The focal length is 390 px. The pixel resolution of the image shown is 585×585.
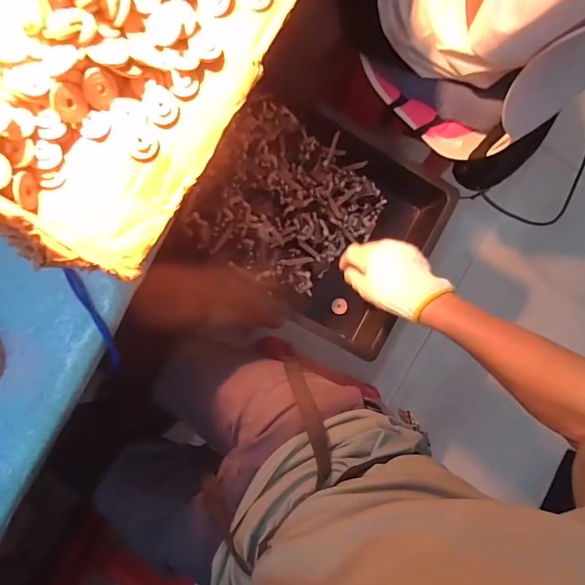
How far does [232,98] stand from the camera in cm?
37.9

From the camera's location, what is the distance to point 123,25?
1.142ft

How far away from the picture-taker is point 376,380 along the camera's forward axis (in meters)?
1.19

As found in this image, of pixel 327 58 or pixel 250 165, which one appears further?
pixel 327 58

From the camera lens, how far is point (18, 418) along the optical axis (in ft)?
1.11

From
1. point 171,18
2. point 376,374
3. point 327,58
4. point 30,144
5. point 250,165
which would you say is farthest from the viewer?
point 376,374

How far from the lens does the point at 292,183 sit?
613 millimetres

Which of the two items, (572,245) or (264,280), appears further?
(572,245)

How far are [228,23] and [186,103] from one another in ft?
0.26

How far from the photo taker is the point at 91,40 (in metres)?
0.33

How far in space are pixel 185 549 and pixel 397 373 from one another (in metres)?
0.85

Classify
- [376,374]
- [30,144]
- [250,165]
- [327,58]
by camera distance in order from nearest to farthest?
1. [30,144]
2. [250,165]
3. [327,58]
4. [376,374]

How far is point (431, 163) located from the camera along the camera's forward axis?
707 mm

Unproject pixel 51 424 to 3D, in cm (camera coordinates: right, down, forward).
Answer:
(-22.4, 12.6, 34.4)

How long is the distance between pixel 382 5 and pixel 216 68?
0.34 m

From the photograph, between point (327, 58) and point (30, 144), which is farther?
point (327, 58)

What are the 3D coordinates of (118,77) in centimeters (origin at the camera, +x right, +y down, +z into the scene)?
(-14.3, -17.1, 34.9)

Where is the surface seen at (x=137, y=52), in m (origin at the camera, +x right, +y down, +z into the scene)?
(-0.125, -0.187, 0.344)

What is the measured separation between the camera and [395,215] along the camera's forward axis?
1051 mm

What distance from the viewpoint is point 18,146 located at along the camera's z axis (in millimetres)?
322

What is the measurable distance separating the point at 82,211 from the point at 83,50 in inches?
4.68

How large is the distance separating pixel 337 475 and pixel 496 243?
3.317 feet

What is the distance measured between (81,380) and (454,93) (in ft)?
2.17
